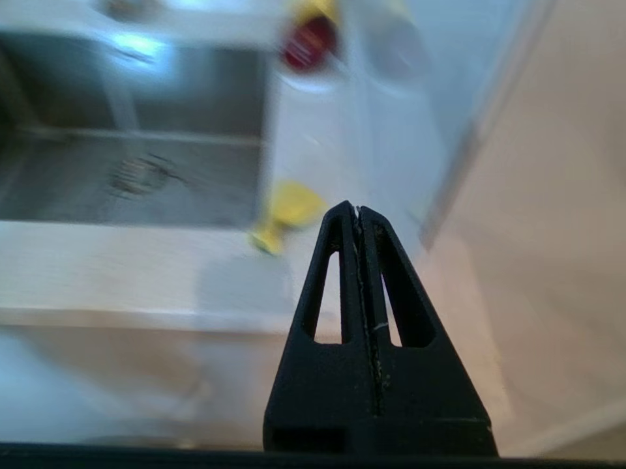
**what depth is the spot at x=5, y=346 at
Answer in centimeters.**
44.7 centimeters

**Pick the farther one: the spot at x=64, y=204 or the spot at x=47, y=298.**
The spot at x=64, y=204

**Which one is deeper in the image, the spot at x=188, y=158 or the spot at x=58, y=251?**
The spot at x=188, y=158

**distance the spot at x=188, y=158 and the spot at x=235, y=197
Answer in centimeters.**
14.6 centimeters

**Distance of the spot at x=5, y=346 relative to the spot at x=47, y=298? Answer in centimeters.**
8.7 centimeters

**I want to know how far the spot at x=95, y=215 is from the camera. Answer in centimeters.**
77.6 centimeters

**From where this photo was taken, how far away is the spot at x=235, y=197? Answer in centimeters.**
82.9 centimeters

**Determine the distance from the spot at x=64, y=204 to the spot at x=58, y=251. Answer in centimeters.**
38.6 centimeters

